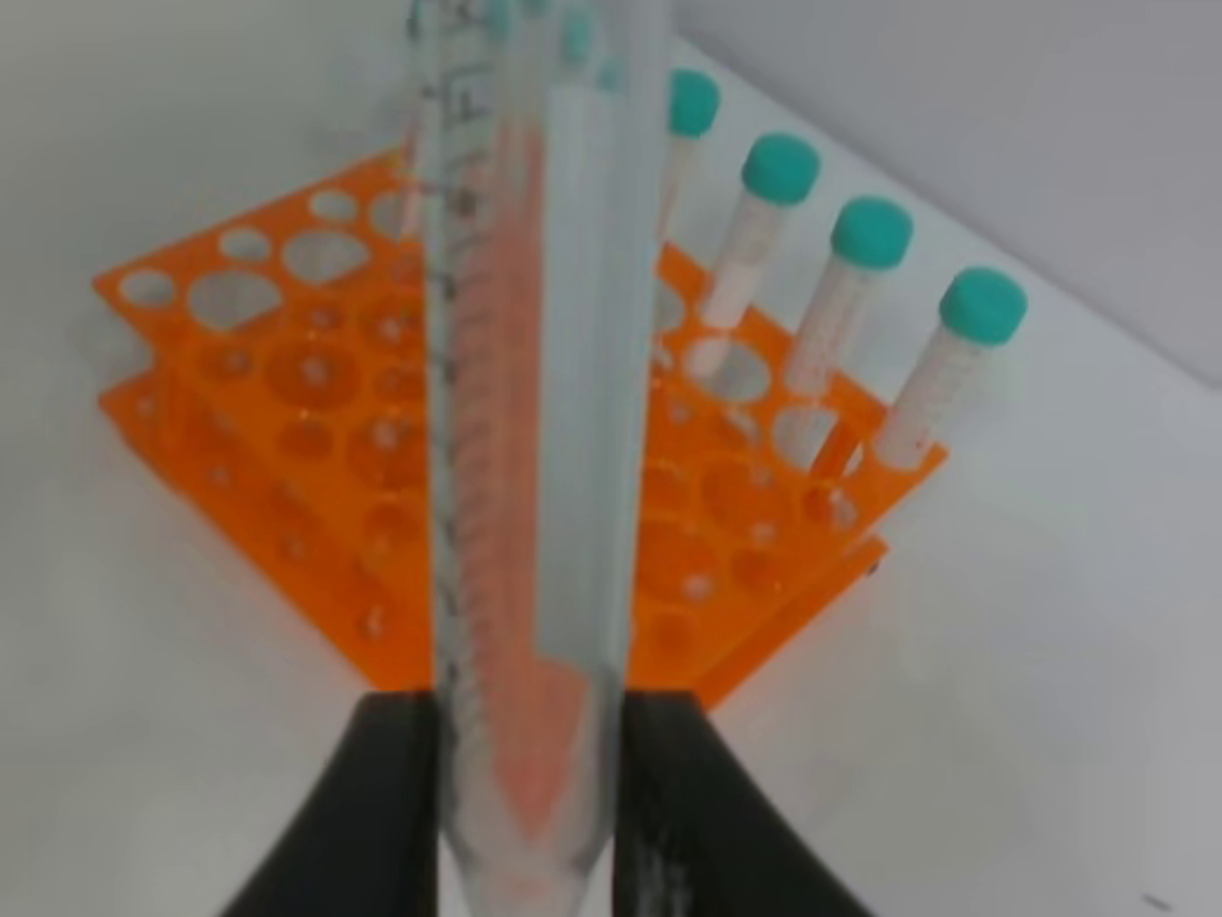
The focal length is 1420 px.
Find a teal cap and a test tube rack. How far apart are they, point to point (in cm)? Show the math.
Teal cap: at (985, 306), depth ≈ 38.7 cm
Test tube rack: at (276, 407), depth ≈ 39.7 cm
Offset in the image plane ≈ 19.6 cm
Depth offset = 39.7 − 38.7 = 1.0 cm
Total distance = √(offset in the image plane² + depth offset²) = √(19.6² + 1.0²) = 19.6 cm
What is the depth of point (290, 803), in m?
0.381
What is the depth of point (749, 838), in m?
0.092
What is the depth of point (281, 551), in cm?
42.3
